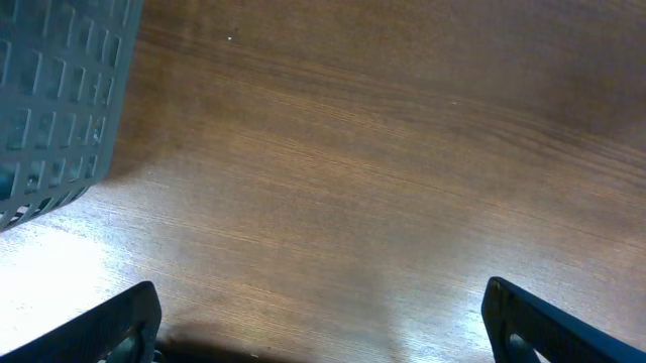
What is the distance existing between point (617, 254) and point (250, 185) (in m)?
0.428

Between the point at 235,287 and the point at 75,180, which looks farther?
the point at 235,287

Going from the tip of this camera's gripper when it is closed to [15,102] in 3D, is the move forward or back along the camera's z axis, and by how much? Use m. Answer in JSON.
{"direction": "forward", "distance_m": 0.111}

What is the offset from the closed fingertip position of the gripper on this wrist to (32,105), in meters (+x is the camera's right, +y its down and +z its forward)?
(-0.197, -0.086, 0.125)

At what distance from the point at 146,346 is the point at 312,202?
0.905 feet

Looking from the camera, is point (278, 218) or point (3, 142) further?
point (278, 218)

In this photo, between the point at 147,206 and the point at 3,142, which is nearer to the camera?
the point at 3,142

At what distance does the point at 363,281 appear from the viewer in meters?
0.372

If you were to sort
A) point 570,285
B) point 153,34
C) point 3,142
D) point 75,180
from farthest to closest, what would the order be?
point 570,285
point 153,34
point 75,180
point 3,142

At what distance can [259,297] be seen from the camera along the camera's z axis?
37.1cm

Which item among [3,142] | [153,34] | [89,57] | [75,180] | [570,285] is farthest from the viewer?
[570,285]

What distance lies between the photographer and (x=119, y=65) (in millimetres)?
321

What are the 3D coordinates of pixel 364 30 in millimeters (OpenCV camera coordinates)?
(42, -160, 344)

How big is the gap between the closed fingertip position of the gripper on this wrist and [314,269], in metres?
0.282

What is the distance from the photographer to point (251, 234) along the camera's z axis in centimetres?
36.3

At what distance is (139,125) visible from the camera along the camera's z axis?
0.348m

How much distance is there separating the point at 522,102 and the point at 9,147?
45.0 centimetres

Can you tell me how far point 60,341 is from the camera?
0.062m

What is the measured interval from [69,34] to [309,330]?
0.355 m

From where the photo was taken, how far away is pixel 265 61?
0.345 metres

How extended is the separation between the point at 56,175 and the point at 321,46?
0.268 metres

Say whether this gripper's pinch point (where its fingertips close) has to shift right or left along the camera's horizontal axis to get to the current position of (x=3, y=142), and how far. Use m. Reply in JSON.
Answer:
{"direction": "left", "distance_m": 0.201}

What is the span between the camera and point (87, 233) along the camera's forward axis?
1.178 ft

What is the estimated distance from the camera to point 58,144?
257 mm

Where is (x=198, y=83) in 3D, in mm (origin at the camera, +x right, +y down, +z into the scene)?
(-134, -105, 345)

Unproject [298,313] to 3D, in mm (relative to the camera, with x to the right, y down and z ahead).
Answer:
(-30, 150, 374)

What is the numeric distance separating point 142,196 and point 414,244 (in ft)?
1.001
